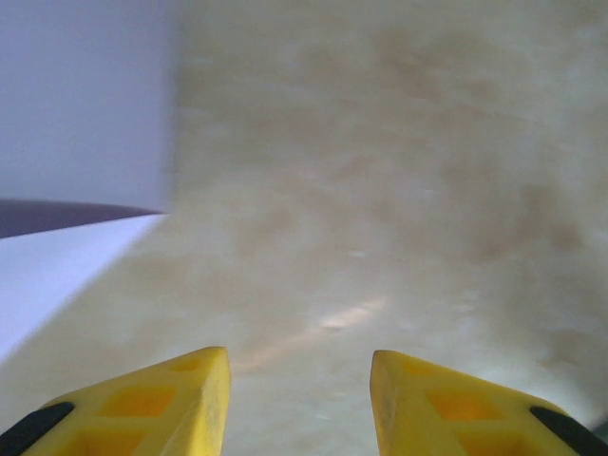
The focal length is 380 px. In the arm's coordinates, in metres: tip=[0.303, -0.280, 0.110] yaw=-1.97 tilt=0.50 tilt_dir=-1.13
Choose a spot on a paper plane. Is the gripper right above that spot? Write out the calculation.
Paper plane: at (66, 256)
Spot straight below the gripper: (233, 284)
Error right in the picture: about -0.071 m
Error up in the picture: about 0.017 m
Picture right, in the arm's axes = (cos(yaw), sin(yaw)) = (cos(-1.97), sin(-1.97)) = (-0.389, -0.921)
Picture up, in the arm's axes = (-sin(yaw), cos(yaw)) = (0.921, -0.389)
Move = error right * picture right + error up * picture up = -0.071 * (-0.389, -0.921) + 0.017 * (0.921, -0.389) = (0.043, 0.059) m
Goal = tip + move = (0.303, -0.280) + (0.043, 0.059) = (0.346, -0.221) m
Length of the move = sqrt(0.043^2 + 0.059^2) = 0.073 m
Lined up (within 0.02 m)? 0.073 >= 0.02, so no
